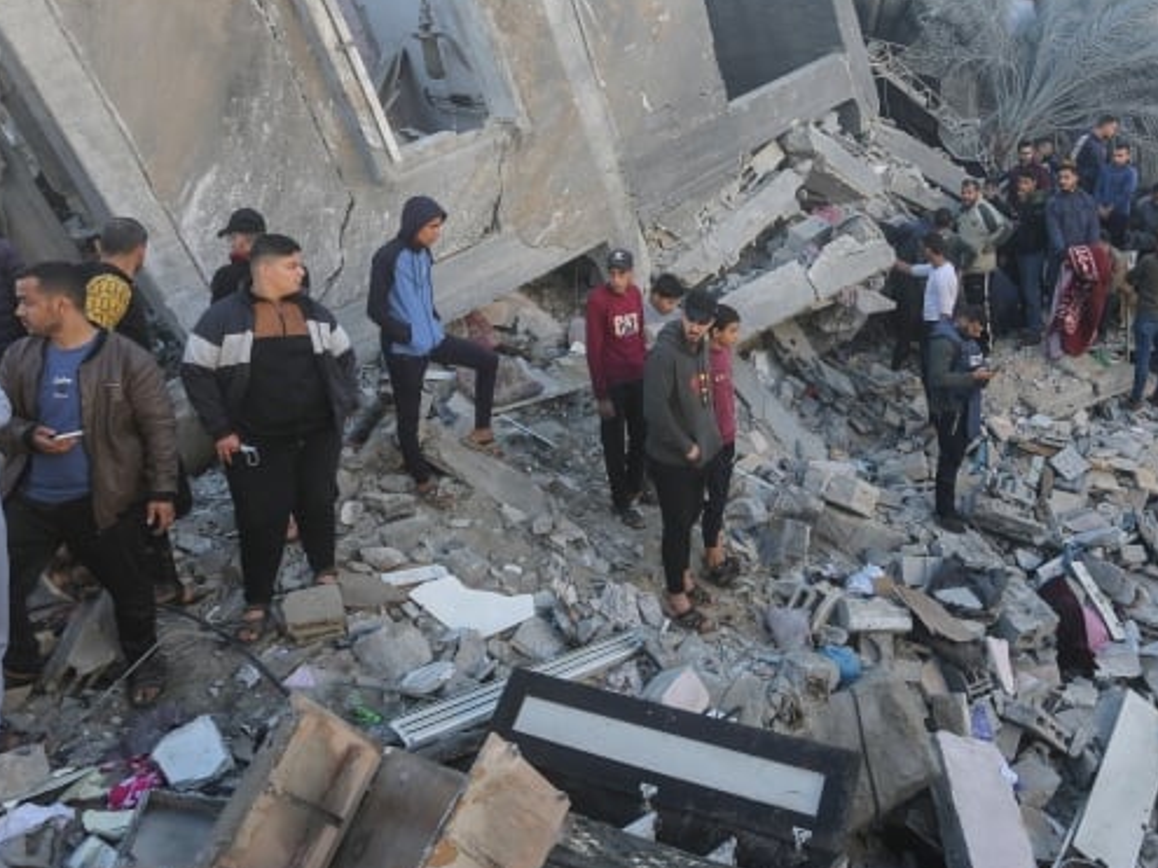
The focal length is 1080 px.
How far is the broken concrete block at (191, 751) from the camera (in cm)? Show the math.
Edge pixels: (159, 773), (225, 738)
Physical size ≈ 27.8 cm
Size in pixels = √((225 − 159)² + (773 − 738)²) = 75 px
Depth = focal length × physical size / size in pixels = 1080 × 27.8 / 75 = 400.3 cm
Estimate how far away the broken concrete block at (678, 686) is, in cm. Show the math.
Edge pixels: (644, 689), (713, 705)
Physical size ≈ 30.2 cm
Size in pixels = √((713 − 644)² + (705 − 689)²) = 71 px
Depth = focal length × physical size / size in pixels = 1080 × 30.2 / 71 = 459.4 cm
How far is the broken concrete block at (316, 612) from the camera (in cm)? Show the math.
Edge pixels: (281, 621), (344, 604)
Physical size ≈ 28.9 cm
Size in pixels = √((344 − 281)² + (621 − 604)²) = 65 px
Depth = focal length × physical size / size in pixels = 1080 × 28.9 / 65 = 480.2 cm
